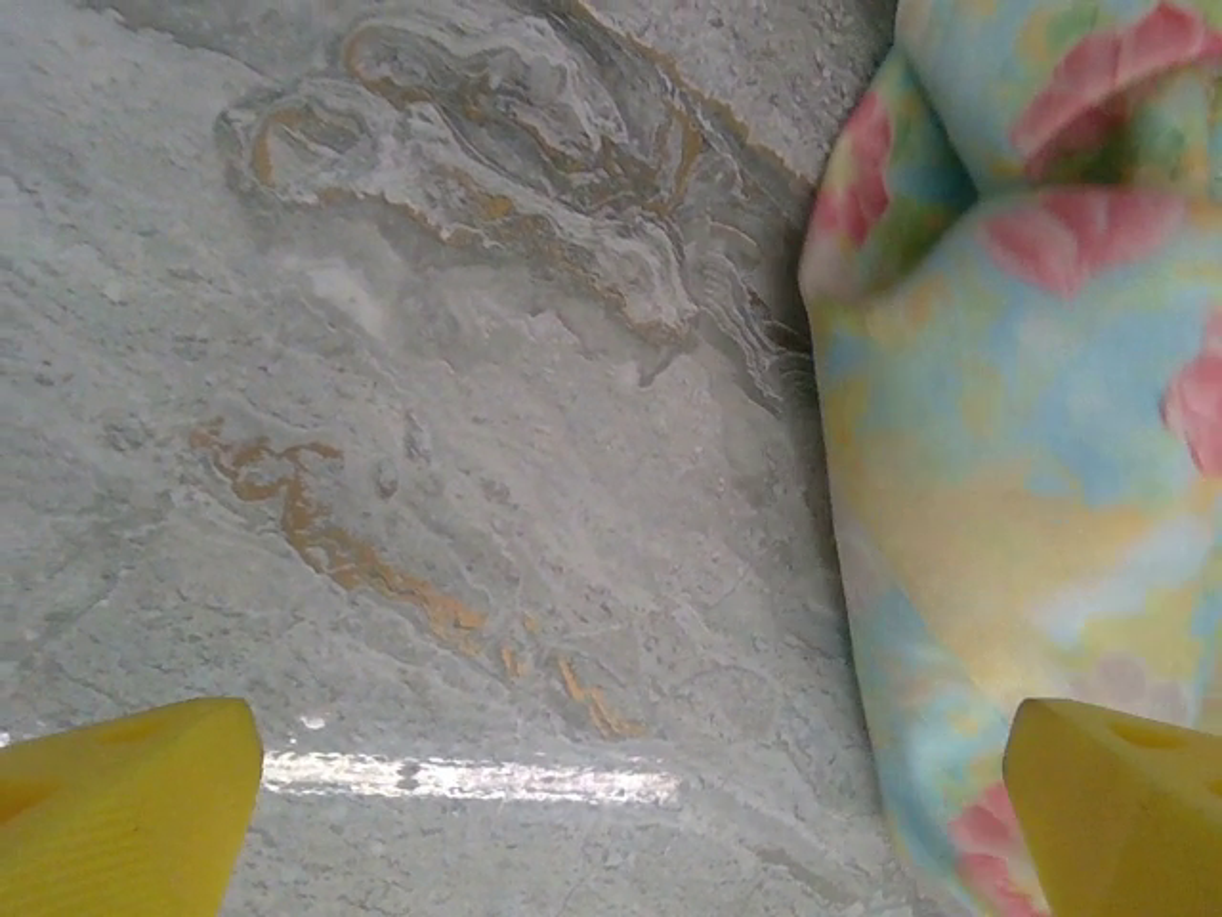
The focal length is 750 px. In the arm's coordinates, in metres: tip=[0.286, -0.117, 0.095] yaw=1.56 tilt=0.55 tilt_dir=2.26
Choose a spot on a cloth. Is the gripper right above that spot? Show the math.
Cloth: at (1012, 256)
Where the gripper would land: (474, 582)
Error right in the image: about 0.104 m
Error up in the image: about 0.071 m
Image right, in the arm's axes = (cos(yaw), sin(yaw)) = (cos(1.56), sin(1.56)) = (0.011, 1.000)
Image up, in the arm's axes = (-sin(yaw), cos(yaw)) = (-1.000, 0.011)
Move = error right * image right + error up * image up = 0.104 * (0.011, 1.000) + 0.071 * (-1.000, 0.011) = (-0.070, 0.105) m
Goal = tip + move = (0.286, -0.117) + (-0.070, 0.105) = (0.216, -0.012) m
Distance to move = sqrt((-0.070)^2 + 0.105^2) = 0.126 m
Lined up (within 0.02 m)? 0.126 >= 0.02, so no
